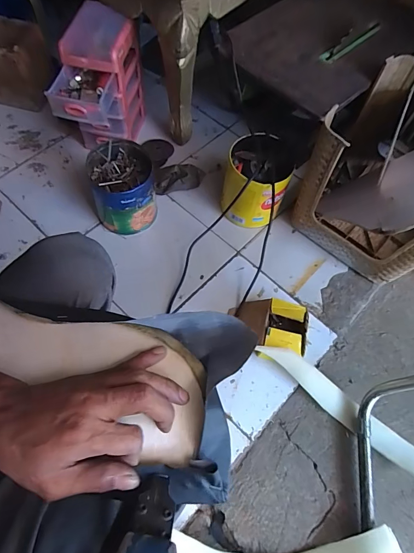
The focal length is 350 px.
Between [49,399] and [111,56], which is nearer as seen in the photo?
[49,399]

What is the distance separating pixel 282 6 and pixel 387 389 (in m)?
0.907

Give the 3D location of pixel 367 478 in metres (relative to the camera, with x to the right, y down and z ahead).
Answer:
(0.280, 0.359, 0.611)

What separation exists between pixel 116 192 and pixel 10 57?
0.479m

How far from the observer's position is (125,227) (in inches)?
31.63

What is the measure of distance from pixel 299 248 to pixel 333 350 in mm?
251

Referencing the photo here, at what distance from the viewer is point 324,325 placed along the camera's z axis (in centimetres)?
76.8

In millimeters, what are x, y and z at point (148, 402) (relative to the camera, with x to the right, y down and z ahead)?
(-47, 99, 260)

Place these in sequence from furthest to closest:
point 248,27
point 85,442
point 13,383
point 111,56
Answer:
point 248,27 → point 111,56 → point 13,383 → point 85,442

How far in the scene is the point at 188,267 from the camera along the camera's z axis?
80.4 centimetres

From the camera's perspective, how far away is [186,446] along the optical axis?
0.965ft

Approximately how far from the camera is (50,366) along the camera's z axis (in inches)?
12.74

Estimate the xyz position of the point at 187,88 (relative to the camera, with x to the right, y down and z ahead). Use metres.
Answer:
(-0.051, -0.439, 0.837)

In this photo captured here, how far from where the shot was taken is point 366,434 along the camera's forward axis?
65.5 cm

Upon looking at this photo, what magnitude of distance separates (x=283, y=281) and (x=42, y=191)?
2.076ft

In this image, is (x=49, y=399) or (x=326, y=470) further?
(x=326, y=470)

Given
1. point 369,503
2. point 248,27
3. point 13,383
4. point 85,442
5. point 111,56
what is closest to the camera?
point 85,442

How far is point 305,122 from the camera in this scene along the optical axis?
0.917 metres

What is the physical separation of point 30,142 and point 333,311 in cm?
88.2

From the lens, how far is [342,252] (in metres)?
0.823

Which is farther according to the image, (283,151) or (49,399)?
(283,151)

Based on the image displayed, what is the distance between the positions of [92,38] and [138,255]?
0.461m

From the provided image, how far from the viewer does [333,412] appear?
69.3 centimetres
